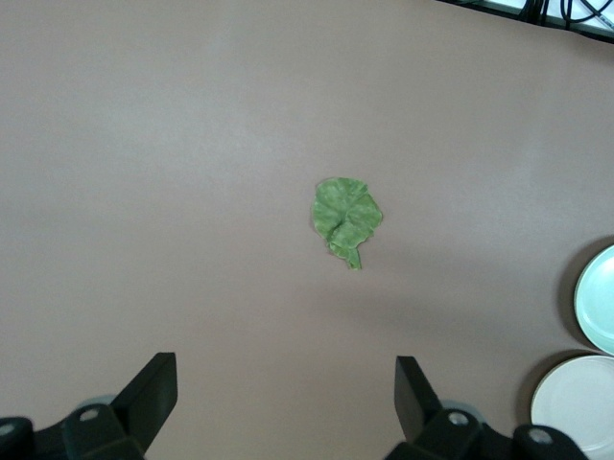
**Question:** Depth to the surface at [515, 423], please.
A) 117 millimeters
B) 361 millimeters
C) 636 millimeters
D) 206 millimeters
**Answer:** C)

**Question:** Work out how far the surface at [264, 370] is from the camera's viewpoint.
A) 632 millimeters
B) 301 millimeters
**Answer:** A)

**Question:** What is the distance between the camera and the surface at [215, 211]?
A) 1139 millimeters
B) 4021 millimeters
C) 606 millimeters
D) 2140 millimeters
**Answer:** C)

**Question:** What's the distance to the surface at [378, 215] from the camera position?
A) 1267 millimeters
B) 601 millimeters
C) 135 millimeters
D) 285 millimeters
**Answer:** B)

**Question:** Find the distance between the surface at [375, 384] and the camera.
A) 932 millimeters
B) 632 millimeters
C) 1373 millimeters
D) 2024 millimeters
**Answer:** B)

